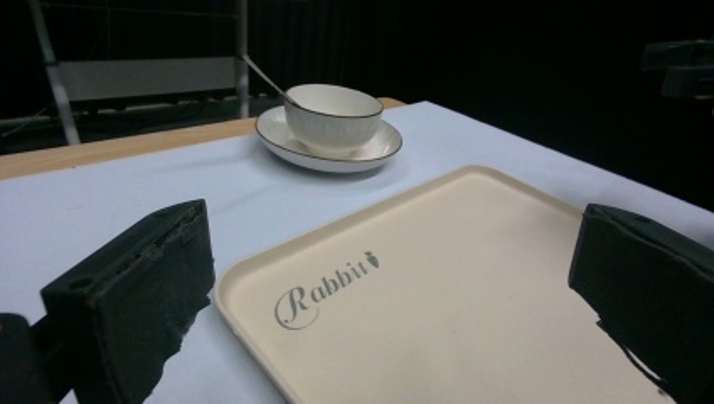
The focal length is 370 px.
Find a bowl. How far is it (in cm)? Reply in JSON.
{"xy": [342, 118], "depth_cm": 38.2}
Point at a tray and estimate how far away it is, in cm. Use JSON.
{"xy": [410, 307], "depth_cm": 26.6}
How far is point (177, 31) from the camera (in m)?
1.809
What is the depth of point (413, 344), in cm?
23.9
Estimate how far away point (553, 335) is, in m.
0.263
